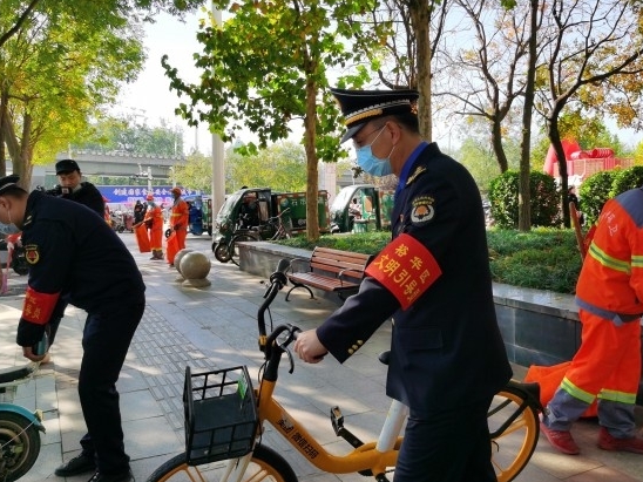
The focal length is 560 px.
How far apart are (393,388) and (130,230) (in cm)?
3483

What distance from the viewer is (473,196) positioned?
1.88m

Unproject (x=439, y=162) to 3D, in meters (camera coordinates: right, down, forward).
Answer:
(0.40, -0.27, 1.91)

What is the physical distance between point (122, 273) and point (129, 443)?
1423 mm

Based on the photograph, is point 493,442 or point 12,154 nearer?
point 493,442

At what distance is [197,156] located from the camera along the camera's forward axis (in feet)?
184

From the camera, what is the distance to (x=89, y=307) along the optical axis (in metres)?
3.14

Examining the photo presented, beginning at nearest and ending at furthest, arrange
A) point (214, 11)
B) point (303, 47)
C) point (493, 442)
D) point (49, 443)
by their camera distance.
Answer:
point (493, 442)
point (49, 443)
point (303, 47)
point (214, 11)

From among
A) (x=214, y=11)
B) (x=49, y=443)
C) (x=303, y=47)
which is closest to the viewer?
(x=49, y=443)

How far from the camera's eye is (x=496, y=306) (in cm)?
533

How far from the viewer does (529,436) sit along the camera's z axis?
10.3 feet

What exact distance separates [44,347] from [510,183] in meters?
14.4

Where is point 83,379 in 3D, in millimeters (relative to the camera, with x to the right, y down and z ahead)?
(-1307, 761, 3088)

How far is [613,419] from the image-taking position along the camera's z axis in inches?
142

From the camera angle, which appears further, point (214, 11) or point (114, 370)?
point (214, 11)

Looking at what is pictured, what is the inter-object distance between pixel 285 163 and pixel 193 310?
43.9m

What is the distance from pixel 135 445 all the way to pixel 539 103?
1729cm

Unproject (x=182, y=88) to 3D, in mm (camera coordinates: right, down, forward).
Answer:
(-2566, -2816, 10344)

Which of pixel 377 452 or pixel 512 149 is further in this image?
pixel 512 149

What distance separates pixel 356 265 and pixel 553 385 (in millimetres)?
3433

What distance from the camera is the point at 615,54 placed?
14874 millimetres

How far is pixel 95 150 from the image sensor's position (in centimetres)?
6652

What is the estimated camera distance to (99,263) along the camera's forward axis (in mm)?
3125
